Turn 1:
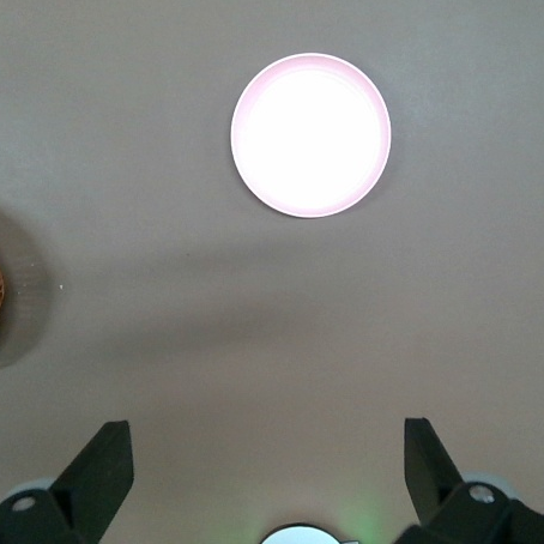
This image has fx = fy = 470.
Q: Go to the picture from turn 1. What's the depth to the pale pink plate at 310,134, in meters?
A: About 0.578 m
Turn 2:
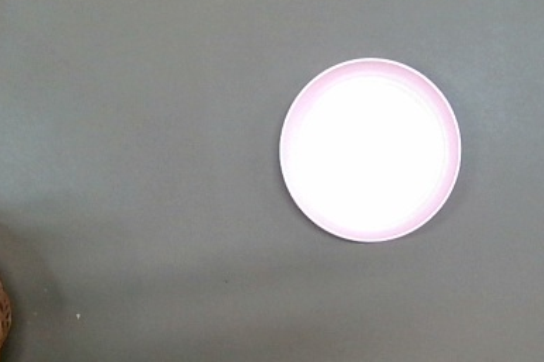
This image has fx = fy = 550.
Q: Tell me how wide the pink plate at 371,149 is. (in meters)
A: About 0.195 m
